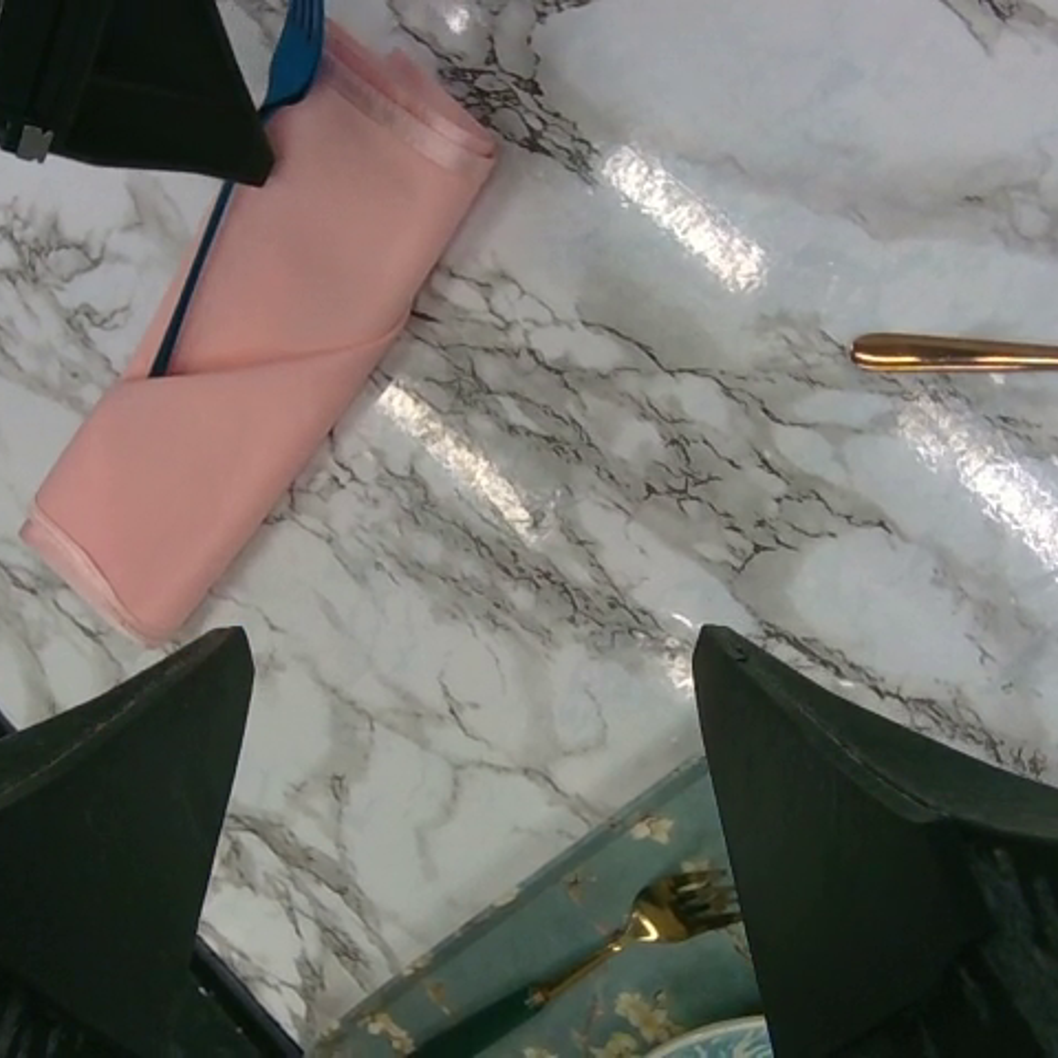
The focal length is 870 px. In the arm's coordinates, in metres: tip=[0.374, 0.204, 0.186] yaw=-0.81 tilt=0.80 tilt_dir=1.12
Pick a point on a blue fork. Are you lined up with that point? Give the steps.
Blue fork: at (294, 65)
Where the gripper would land if lowered straight down: (649, 525)
Gap right in the image: about -0.107 m
Gap up in the image: about 0.153 m
Image right, in the arm's axes = (cos(yaw), sin(yaw)) = (cos(-0.81), sin(-0.81)) = (0.689, -0.724)
Image up, in the arm's axes = (-sin(yaw), cos(yaw)) = (0.724, 0.689)
Move = gap right * image right + gap up * image up = -0.107 * (0.689, -0.724) + 0.153 * (0.724, 0.689) = (0.037, 0.183) m
New position = tip + move = (0.374, 0.204) + (0.037, 0.183) = (0.411, 0.387) m
Length of the move = sqrt(0.037^2 + 0.183^2) = 0.187 m
Lined up (within 0.02 m)? 0.187 >= 0.02, so no
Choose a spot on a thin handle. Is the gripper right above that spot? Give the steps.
Thin handle: at (873, 351)
Where the gripper would land if lowered straight down: (649, 525)
Gap right in the image: about 0.072 m
Gap up in the image: about 0.058 m
Image right, in the arm's axes = (cos(yaw), sin(yaw)) = (cos(-0.81), sin(-0.81)) = (0.689, -0.724)
Image up, in the arm's axes = (-sin(yaw), cos(yaw)) = (0.724, 0.689)
Move = gap right * image right + gap up * image up = 0.072 * (0.689, -0.724) + 0.058 * (0.724, 0.689) = (0.092, -0.012) m
New position = tip + move = (0.374, 0.204) + (0.092, -0.012) = (0.466, 0.192) m
Length of the move = sqrt(0.092^2 + (-0.012)^2) = 0.093 m
Lined up (within 0.02 m)? 0.093 >= 0.02, so no
